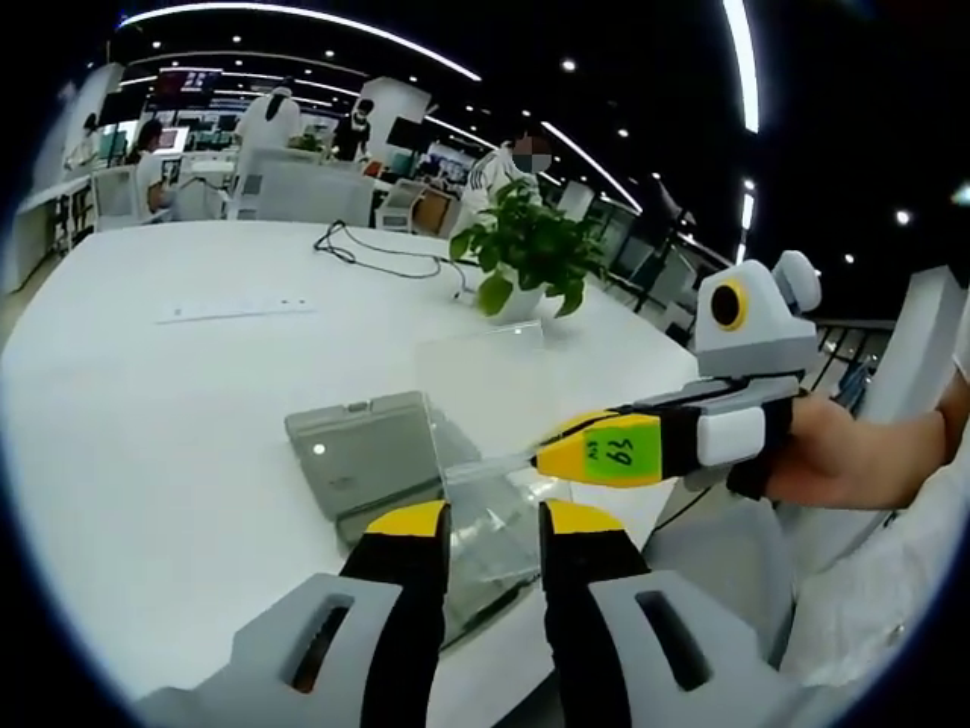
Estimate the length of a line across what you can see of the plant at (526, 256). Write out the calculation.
Actual size: about 28.2 cm
Endpoints: (486, 217), (578, 306)
Size in pixels = sqrt((578 - 486)^2 + (306 - 217)^2) = 128 px
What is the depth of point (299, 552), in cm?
17.9
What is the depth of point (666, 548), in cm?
28.7
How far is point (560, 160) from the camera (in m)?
4.732
